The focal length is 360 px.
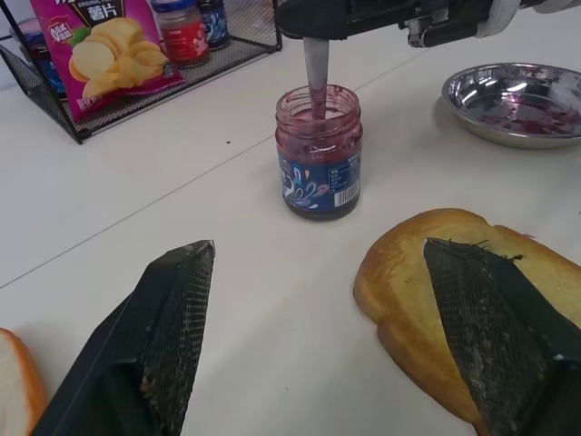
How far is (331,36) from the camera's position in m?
0.195

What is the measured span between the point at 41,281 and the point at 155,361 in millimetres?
235

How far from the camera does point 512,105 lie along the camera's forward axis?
33.7cm

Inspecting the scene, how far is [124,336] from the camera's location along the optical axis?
2.42 inches

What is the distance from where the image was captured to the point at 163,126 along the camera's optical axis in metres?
0.385

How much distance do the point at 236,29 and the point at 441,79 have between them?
1.085 ft

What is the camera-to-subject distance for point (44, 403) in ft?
0.555

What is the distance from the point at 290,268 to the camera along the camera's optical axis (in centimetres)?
23.1

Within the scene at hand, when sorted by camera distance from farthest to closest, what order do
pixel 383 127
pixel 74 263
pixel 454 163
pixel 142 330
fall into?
pixel 383 127 > pixel 454 163 > pixel 74 263 > pixel 142 330

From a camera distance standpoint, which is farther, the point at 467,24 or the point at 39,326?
the point at 39,326

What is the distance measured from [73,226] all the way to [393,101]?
0.321 meters

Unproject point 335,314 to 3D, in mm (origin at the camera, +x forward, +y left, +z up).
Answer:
(204, -26, -53)

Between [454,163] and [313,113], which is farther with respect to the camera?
[454,163]

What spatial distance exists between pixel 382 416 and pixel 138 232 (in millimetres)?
205

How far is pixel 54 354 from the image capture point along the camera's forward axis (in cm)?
20.4

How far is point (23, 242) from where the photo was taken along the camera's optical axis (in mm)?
274

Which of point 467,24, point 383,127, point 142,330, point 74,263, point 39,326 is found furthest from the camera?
point 383,127

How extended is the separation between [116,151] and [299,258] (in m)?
0.236

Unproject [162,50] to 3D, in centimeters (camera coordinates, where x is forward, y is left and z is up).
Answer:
(41.1, 14.8, 19.7)

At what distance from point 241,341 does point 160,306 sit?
0.462 ft

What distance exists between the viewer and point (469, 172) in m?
0.280

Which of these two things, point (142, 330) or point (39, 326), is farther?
point (39, 326)

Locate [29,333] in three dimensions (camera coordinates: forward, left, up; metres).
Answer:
(0.216, 0.158, -0.068)
